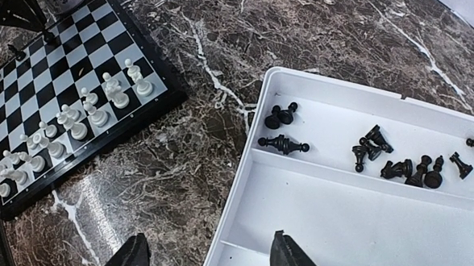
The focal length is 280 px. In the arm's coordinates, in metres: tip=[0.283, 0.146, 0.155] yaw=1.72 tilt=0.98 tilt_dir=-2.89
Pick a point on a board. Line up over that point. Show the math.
Board: at (98, 36)
Where the gripper would land: (235, 251)
Error right in the picture ≈ -0.180 m
Error up in the picture ≈ 0.272 m
Picture right, in the arm's axes = (cos(yaw), sin(yaw)) = (cos(1.72), sin(1.72)) = (-0.149, 0.989)
Picture up, in the arm's axes = (-sin(yaw), cos(yaw)) = (-0.989, -0.149)
Move = error right * picture right + error up * picture up = -0.180 * (-0.149, 0.989) + 0.272 * (-0.989, -0.149) = (-0.242, -0.219) m
Goal = tip + move = (0.283, 0.146) + (-0.242, -0.219) = (0.041, -0.073) m
Length of the move = sqrt((-0.242)^2 + (-0.219)^2) = 0.326 m
Lined up before the move (within 0.02 m)? 0.326 >= 0.02, so no
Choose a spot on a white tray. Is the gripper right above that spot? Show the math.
White tray: at (390, 241)
Where the gripper would land: (235, 251)
Error right in the picture ≈ 0.140 m
Error up in the picture ≈ -0.009 m, ignoring height (the point only appears above the landing spot because of the viewpoint)
Picture right, in the arm's axes = (cos(yaw), sin(yaw)) = (cos(1.72), sin(1.72)) = (-0.149, 0.989)
Picture up, in the arm's axes = (-sin(yaw), cos(yaw)) = (-0.989, -0.149)
Move = error right * picture right + error up * picture up = 0.140 * (-0.149, 0.989) + (-0.009) * (-0.989, -0.149) = (-0.012, 0.140) m
Goal = tip + move = (0.283, 0.146) + (-0.012, 0.140) = (0.271, 0.286) m
Length of the move = sqrt((-0.012)^2 + 0.140^2) = 0.141 m
Lined up (within 0.02 m)? 0.141 >= 0.02, so no
